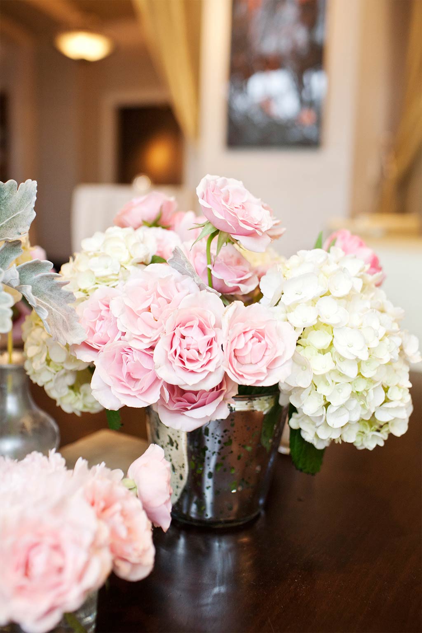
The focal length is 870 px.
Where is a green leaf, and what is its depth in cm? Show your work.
Position in the image: (304, 451)
Edges: (288, 408), (314, 474)
Apparent size = √((314 − 288)² + (474 − 408)²) = 71 px
Actual size ≈ 5.7 cm
Distance from the camera = focal length × actual size ÷ apparent size = 870 × 5.7 ÷ 71 = 69.8 cm
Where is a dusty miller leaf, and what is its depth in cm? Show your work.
Position in the image: (50, 301)
Edges: (26, 261), (76, 342)
Apparent size = √((76 − 26)² + (342 − 261)²) = 95 px
Actual size ≈ 6.7 cm
Distance from the camera = focal length × actual size ÷ apparent size = 870 × 6.7 ÷ 95 = 61.4 cm
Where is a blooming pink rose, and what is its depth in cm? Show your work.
Position in the image: (123, 526)
Edges: (99, 476), (144, 577)
Apparent size = √((144 − 99)² + (577 − 476)²) = 111 px
Actual size ≈ 6.6 cm
Distance from the camera = focal length × actual size ÷ apparent size = 870 × 6.6 ÷ 111 = 51.7 cm
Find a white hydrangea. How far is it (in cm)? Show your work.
Position in the image: (57, 369)
Edges: (23, 323), (89, 412)
Apparent size = √((89 − 23)² + (412 − 323)²) = 111 px
Actual size ≈ 9.3 cm
Distance from the camera = focal length × actual size ÷ apparent size = 870 × 9.3 ÷ 111 = 72.9 cm
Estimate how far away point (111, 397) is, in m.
0.649
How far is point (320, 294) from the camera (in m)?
0.648
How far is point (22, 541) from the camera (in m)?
0.485
